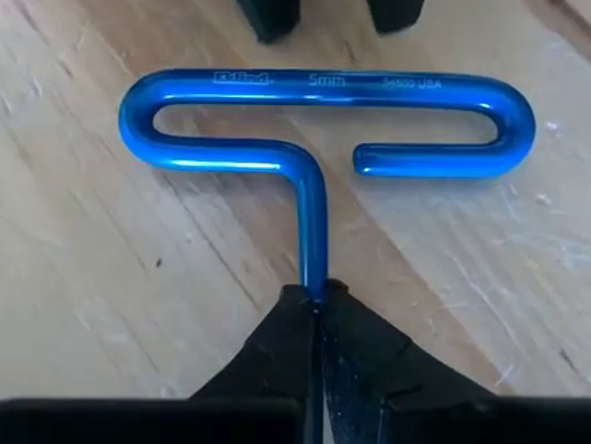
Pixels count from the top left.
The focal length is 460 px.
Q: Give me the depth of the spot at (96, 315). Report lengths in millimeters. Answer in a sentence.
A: The spot at (96, 315) sits 117 mm from the camera.
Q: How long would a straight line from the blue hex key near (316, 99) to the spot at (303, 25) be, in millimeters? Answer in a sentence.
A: The segment joining the blue hex key near (316, 99) and the spot at (303, 25) has a length of 34 mm.
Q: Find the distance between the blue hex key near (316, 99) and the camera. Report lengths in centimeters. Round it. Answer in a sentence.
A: In this image, the depth of the blue hex key near (316, 99) is roughly 12 cm.
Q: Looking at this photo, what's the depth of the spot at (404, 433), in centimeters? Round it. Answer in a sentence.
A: The camera sees the spot at (404, 433) at a depth of 5 cm.
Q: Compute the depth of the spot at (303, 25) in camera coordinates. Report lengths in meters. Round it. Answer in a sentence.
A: Looking through the camera, the spot at (303, 25) is about 0.14 m away.
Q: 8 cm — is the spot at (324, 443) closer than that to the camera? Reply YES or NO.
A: NO
